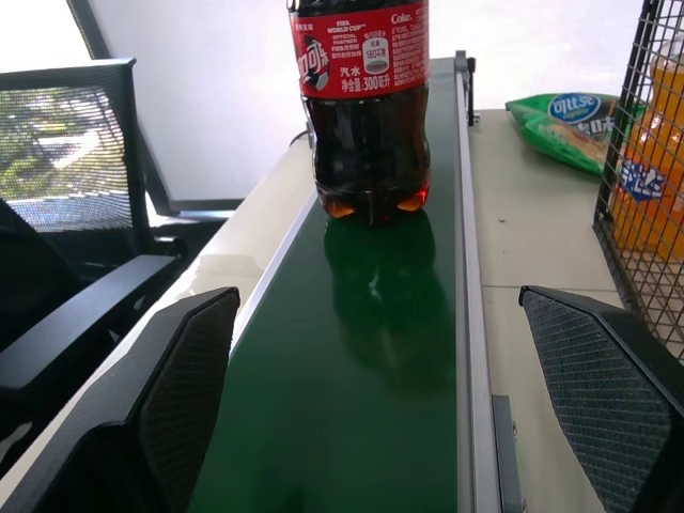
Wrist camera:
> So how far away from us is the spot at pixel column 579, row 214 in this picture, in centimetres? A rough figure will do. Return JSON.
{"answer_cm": 34}
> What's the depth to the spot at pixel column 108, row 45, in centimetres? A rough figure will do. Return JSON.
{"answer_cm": 89}
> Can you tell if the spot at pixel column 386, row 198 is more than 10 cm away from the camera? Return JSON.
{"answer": true}
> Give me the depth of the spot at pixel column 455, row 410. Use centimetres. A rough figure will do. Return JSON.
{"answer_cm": 12}
